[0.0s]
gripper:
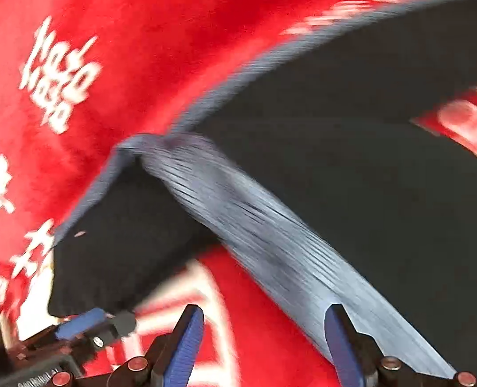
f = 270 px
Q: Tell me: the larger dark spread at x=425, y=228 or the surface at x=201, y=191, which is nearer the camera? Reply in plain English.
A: The larger dark spread at x=425, y=228, by the look of it.
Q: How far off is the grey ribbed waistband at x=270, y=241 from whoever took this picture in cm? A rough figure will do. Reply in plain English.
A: That's 17cm.
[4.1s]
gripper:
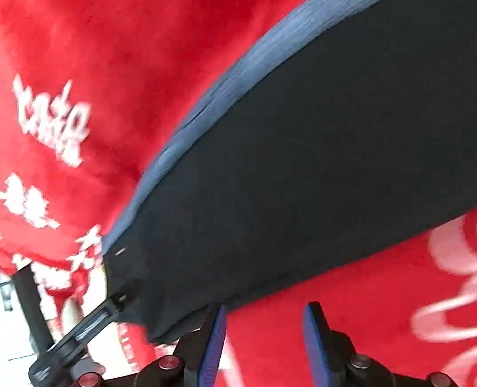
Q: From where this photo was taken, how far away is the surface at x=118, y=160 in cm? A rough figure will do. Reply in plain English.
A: About 41cm.
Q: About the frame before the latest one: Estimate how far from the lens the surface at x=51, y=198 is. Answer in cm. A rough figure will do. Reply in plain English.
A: Roughly 50cm.
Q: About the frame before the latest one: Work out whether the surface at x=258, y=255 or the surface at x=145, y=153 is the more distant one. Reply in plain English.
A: The surface at x=145, y=153 lies farther out.
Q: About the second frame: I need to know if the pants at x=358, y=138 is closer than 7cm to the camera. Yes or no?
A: No
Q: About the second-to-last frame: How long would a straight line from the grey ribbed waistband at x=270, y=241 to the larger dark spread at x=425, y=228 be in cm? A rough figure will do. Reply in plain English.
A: The distance is about 10cm.
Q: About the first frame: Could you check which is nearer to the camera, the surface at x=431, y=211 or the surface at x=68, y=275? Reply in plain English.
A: The surface at x=431, y=211.
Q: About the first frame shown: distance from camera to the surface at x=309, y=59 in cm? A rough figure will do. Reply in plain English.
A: About 24cm.
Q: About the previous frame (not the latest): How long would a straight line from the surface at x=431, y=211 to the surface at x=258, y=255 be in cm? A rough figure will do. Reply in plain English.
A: 12cm or so.
